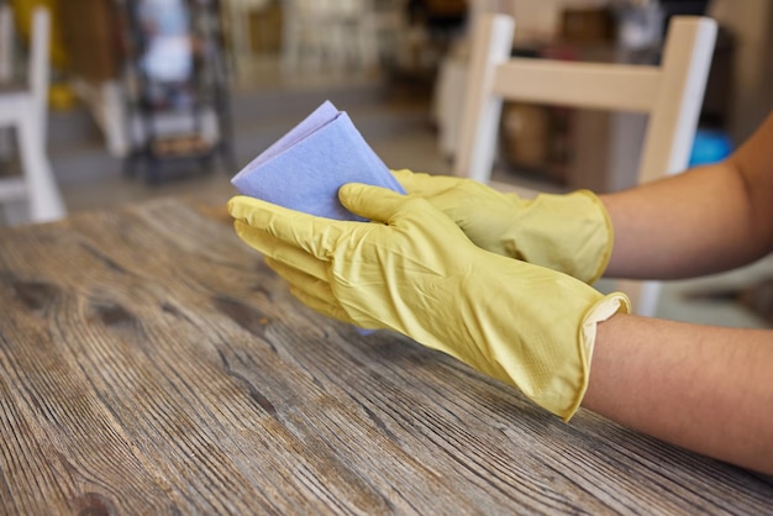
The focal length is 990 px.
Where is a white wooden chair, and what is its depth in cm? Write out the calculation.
Pixel: (590, 91)
Edge pixels: (467, 91), (699, 111)
Apparent span = sqrt((699 - 467)**2 + (111 - 91)**2) = 233 px
Actual span ~ 38.0 cm
Distance from the camera = focal length * actual span / apparent span = 990 * 38.0 / 233 = 161.5 cm
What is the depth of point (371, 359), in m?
1.120
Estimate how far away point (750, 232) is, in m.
1.264
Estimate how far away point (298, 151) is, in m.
1.049
